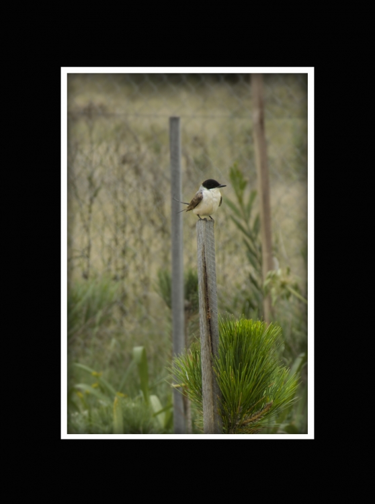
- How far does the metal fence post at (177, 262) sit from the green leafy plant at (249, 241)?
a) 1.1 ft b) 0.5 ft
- a) 1.1 ft
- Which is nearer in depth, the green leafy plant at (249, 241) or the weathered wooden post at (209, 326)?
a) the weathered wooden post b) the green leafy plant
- a) the weathered wooden post
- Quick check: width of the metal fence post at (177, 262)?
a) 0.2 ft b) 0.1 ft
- b) 0.1 ft
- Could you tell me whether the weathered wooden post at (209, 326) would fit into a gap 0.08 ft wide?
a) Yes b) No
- b) No
